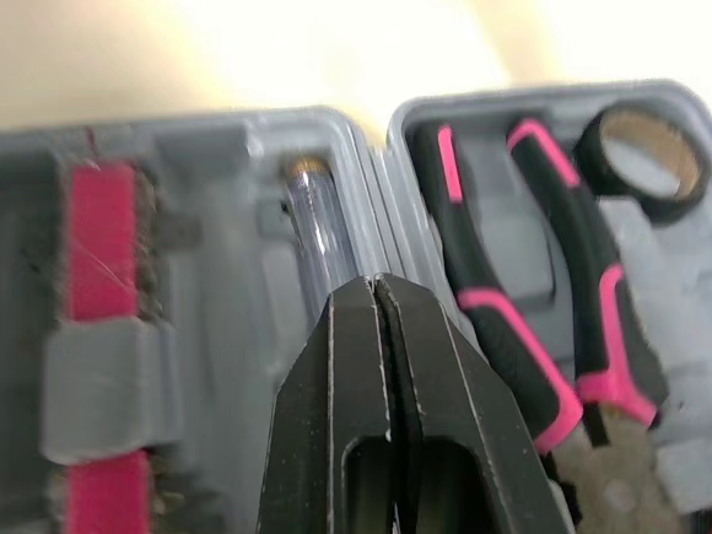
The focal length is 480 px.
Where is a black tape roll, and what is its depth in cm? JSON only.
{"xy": [630, 124], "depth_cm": 15.7}
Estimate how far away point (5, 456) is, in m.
0.109
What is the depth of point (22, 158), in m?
0.124
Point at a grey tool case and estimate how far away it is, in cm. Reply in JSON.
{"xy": [230, 294], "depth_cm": 13.1}
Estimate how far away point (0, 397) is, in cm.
11.3
